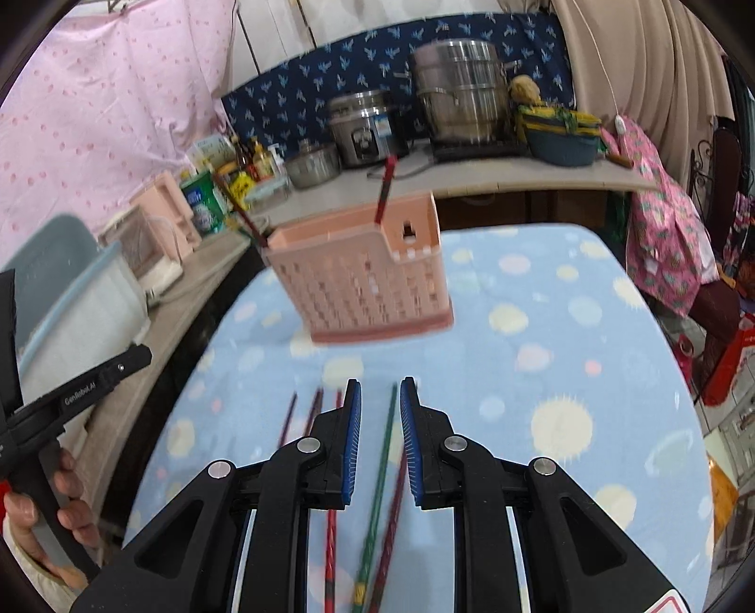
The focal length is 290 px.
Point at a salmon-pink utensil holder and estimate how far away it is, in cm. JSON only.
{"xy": [357, 279], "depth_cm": 30.0}
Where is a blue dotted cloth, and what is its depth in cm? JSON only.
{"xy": [554, 360], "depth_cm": 26.2}
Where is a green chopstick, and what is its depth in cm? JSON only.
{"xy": [365, 565], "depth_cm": 17.3}
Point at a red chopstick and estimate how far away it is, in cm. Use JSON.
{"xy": [386, 186], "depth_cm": 22.4}
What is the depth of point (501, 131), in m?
0.668
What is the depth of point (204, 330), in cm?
60.9
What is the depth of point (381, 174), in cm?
77.9
